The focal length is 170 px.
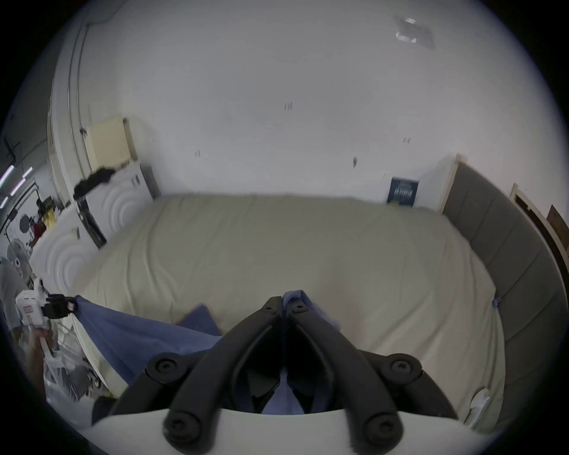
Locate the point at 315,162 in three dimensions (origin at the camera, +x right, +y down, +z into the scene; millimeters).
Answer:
(166, -348, 846)

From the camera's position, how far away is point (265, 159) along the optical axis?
0.900 metres

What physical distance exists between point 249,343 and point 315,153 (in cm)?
89.0

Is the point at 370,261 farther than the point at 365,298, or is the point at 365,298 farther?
the point at 370,261

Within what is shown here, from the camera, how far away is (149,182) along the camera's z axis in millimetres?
1237

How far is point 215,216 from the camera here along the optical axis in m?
0.792

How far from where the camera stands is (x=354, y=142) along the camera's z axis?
2.388 ft

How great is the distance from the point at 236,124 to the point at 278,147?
280mm

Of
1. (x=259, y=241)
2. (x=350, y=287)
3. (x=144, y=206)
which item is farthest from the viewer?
(x=144, y=206)

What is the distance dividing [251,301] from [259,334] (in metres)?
0.405

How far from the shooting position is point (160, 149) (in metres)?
1.004

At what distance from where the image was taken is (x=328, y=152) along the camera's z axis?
31.37 inches

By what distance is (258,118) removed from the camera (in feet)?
2.504

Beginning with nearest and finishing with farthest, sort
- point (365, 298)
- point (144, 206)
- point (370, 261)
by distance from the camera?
point (365, 298) < point (370, 261) < point (144, 206)

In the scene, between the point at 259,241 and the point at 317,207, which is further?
the point at 317,207

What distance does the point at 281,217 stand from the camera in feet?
2.437

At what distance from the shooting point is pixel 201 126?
2.766ft

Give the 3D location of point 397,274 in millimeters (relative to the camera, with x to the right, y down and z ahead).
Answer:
(356, 147, 443)

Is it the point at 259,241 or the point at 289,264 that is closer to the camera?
the point at 289,264

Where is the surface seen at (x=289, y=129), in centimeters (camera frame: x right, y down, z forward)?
(2.3, -50.7, 76.8)

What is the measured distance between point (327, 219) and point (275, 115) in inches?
23.03

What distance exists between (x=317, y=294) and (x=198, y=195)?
98.8 centimetres

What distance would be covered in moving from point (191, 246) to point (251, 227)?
26.6 centimetres
